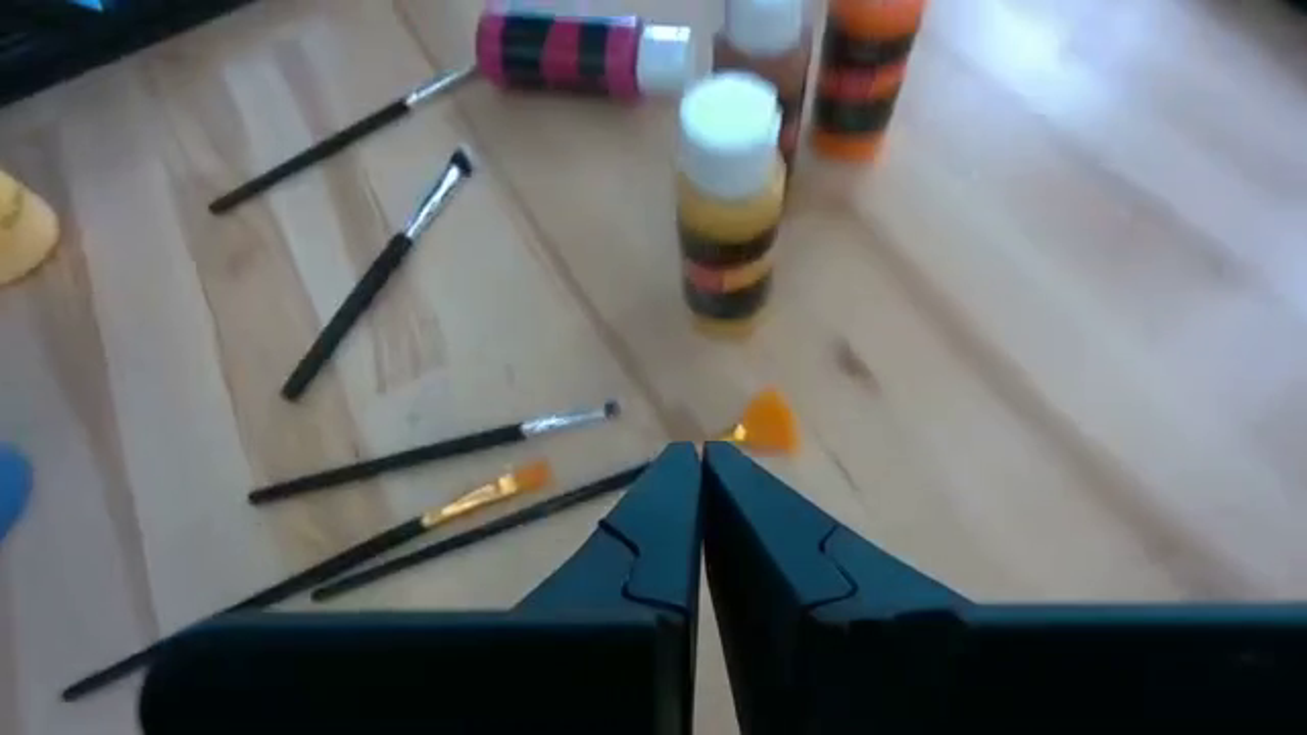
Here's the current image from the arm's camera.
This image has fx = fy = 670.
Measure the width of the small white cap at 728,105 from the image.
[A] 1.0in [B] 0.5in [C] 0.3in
A
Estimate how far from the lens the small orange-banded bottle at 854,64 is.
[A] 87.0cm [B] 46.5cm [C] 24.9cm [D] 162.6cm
C
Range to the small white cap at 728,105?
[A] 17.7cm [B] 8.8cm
A
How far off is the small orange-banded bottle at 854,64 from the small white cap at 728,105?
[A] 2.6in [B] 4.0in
B
